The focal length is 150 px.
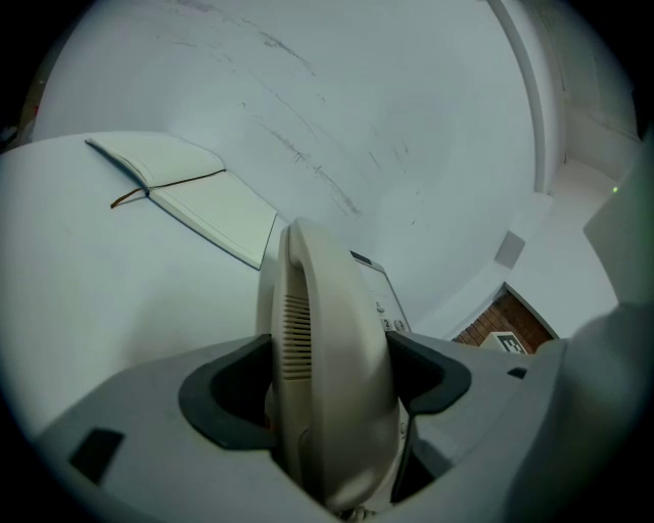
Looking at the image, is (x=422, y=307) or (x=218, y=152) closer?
(x=218, y=152)

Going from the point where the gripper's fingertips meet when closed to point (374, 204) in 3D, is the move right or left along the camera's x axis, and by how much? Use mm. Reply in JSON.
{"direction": "right", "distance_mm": 118}

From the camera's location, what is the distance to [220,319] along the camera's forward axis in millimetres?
101

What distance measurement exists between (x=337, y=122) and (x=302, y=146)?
0.311ft

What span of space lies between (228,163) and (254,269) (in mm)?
269

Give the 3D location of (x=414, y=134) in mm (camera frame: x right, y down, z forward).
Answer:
(224, -332, 307)

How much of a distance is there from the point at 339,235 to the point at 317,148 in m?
0.228

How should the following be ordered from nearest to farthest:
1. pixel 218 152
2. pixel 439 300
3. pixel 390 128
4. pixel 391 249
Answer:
pixel 218 152 < pixel 390 128 < pixel 391 249 < pixel 439 300

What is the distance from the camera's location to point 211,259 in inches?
5.08

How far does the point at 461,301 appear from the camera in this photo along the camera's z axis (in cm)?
85.2

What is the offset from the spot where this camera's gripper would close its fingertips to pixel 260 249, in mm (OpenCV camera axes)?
(-100, -68, 87)

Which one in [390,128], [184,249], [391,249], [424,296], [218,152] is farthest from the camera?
[424,296]

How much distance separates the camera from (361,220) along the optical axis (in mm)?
418

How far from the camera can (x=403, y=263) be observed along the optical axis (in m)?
0.560

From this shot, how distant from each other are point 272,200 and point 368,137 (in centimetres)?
27.1

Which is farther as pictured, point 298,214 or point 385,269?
point 385,269

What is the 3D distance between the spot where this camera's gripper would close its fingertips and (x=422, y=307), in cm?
94.2

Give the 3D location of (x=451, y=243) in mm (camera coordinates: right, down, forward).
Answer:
(541, -74, 577)

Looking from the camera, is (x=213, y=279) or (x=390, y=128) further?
(x=390, y=128)

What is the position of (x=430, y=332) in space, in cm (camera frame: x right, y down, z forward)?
(70.9, 50.3, 90.3)

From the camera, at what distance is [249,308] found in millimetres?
130

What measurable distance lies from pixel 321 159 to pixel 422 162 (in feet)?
0.955

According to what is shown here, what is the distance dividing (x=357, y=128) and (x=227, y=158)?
292mm

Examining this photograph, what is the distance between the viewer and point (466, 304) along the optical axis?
0.831 meters

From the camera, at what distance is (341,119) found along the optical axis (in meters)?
0.266

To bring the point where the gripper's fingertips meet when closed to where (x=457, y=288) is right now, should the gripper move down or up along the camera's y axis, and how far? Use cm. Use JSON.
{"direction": "down", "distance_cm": 13.5}

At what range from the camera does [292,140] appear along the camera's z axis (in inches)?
10.74
